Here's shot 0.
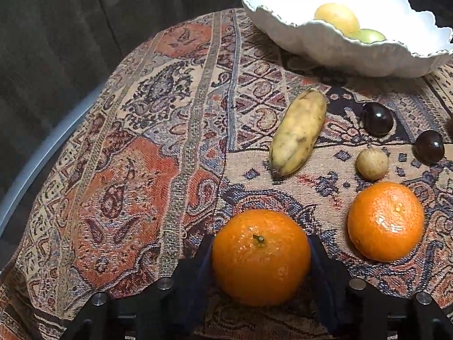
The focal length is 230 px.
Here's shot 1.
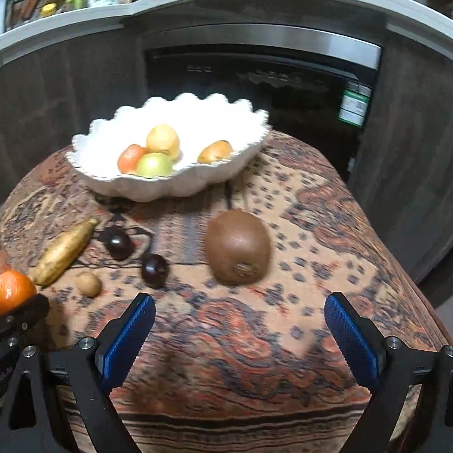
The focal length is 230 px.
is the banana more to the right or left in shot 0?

right

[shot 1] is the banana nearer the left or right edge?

left

